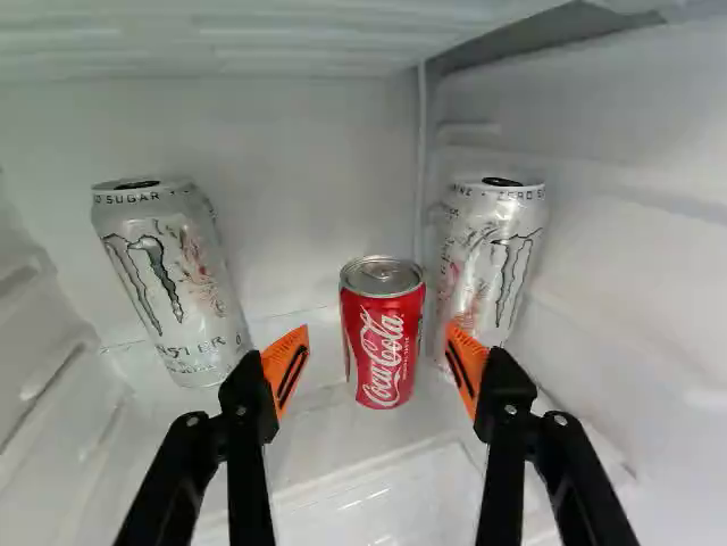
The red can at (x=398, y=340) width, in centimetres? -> About 5.0 centimetres
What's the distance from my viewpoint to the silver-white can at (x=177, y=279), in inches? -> About 6.8 inches
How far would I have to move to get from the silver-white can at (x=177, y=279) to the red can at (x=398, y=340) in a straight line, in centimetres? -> About 14.6 centimetres
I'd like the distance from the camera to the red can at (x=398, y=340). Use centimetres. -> About 16.8 centimetres
